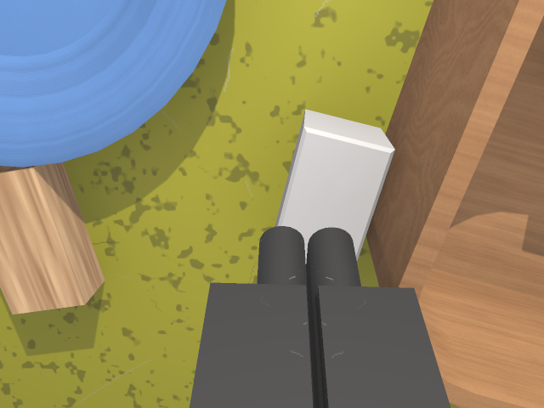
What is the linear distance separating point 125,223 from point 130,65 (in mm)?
74

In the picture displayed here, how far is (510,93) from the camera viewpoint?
0.184m

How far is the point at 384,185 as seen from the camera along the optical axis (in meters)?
0.173

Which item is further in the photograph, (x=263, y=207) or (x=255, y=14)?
(x=263, y=207)

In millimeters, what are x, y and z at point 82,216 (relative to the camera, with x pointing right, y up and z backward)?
(-87, -6, -220)

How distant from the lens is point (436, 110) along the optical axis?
0.449 feet

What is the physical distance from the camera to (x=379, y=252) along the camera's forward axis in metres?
0.157

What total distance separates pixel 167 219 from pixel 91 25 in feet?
0.282

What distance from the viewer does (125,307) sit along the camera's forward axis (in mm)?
236

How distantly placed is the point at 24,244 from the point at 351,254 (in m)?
0.147

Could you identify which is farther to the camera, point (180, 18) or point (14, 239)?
point (14, 239)

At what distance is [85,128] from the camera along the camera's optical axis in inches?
7.30

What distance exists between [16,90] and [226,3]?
3.60 inches

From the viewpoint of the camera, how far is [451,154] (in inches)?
4.53

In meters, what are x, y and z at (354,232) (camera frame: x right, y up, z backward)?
(0.029, -0.010, -0.170)

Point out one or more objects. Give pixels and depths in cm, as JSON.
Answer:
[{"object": "block", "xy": [335, 177], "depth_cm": 16.4}]

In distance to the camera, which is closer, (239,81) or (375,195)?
(375,195)

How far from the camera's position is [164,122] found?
0.662ft
